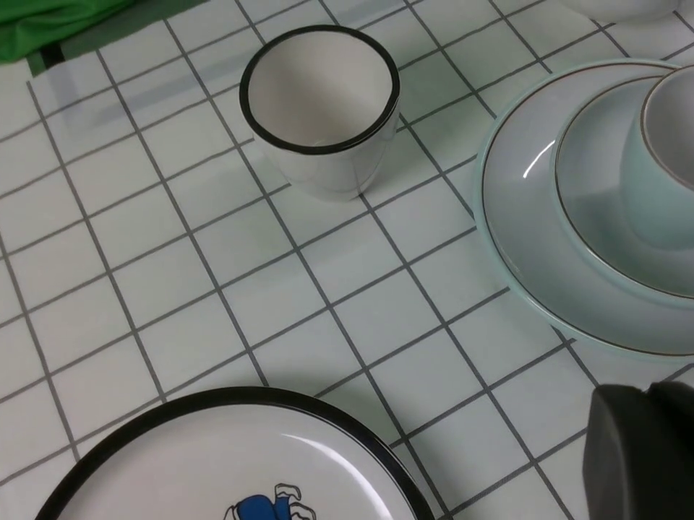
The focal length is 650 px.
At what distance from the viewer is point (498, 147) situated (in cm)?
35.9

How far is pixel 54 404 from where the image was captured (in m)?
0.34

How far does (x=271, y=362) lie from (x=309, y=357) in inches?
0.76

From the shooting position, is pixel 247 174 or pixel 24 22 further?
pixel 24 22

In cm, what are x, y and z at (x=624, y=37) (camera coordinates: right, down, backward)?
(17.6, -14.1, -40.7)

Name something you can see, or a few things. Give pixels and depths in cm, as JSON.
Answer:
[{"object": "plate", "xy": [522, 237], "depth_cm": 33.9}]

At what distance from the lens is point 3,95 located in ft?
1.39

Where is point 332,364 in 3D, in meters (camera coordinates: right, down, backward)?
(-0.007, 0.053, -0.333)

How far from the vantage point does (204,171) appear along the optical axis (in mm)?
388

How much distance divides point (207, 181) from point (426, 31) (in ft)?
0.56

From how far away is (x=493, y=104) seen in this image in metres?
0.39

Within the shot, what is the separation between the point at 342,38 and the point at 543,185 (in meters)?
0.13

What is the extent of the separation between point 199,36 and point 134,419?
0.823 feet

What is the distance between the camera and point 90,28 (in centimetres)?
44.0

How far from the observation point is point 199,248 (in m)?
0.37

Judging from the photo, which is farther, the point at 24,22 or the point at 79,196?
the point at 24,22

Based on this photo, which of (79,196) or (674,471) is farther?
(79,196)

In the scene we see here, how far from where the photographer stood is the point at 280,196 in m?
0.38
